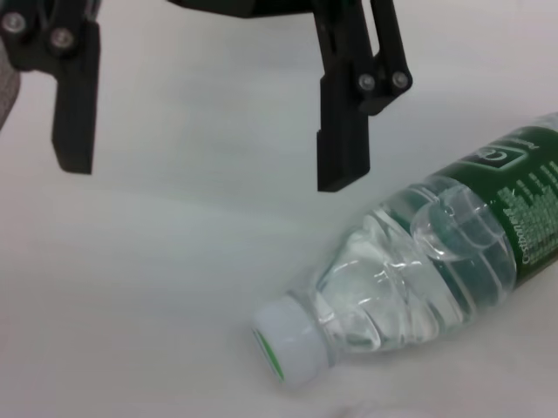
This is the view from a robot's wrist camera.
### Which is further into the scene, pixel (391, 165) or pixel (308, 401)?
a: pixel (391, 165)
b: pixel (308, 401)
a

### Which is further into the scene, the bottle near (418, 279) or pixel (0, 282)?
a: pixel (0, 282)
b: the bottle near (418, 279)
a

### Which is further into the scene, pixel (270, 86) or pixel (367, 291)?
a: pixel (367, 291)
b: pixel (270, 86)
b

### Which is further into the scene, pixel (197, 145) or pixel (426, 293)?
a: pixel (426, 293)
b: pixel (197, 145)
b

